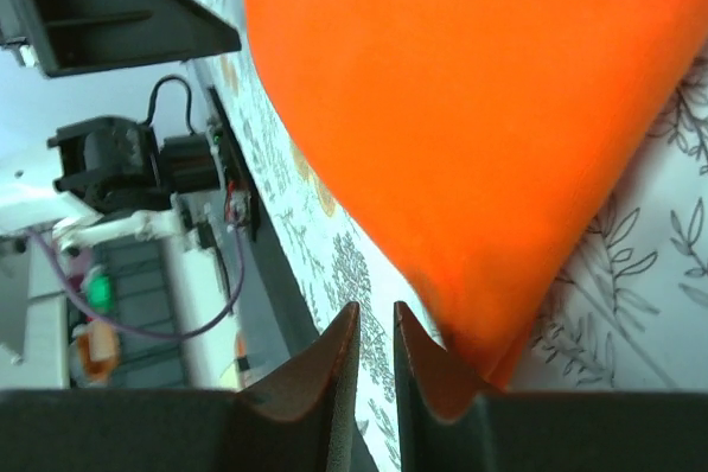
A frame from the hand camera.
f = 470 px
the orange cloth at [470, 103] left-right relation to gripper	right
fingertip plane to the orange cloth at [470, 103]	1 cm
